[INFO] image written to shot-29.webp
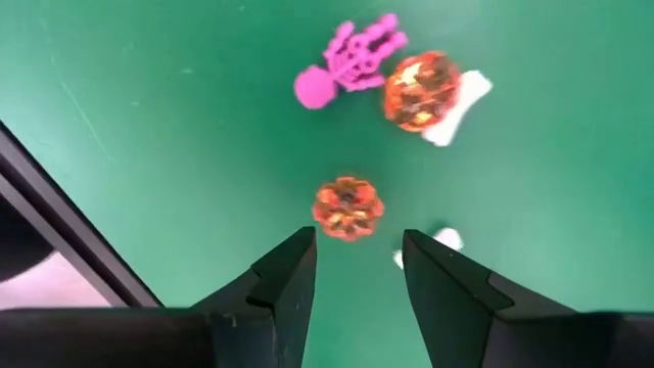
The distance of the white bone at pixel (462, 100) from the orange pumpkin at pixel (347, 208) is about 4.7 centimeters.
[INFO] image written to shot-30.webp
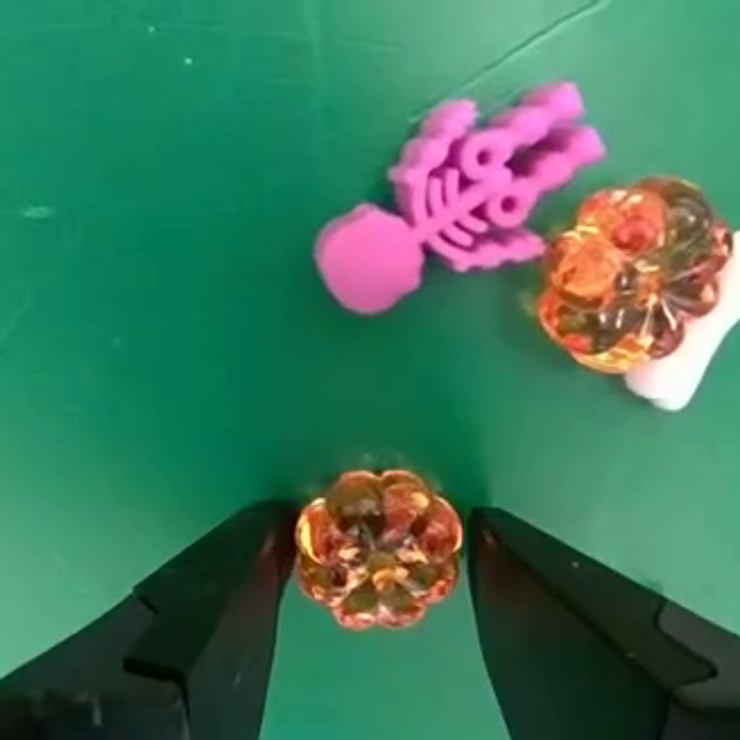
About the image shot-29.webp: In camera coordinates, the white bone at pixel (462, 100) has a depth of 9.5 centimeters.
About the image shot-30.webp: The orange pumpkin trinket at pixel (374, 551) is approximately 2.0 centimeters in width.
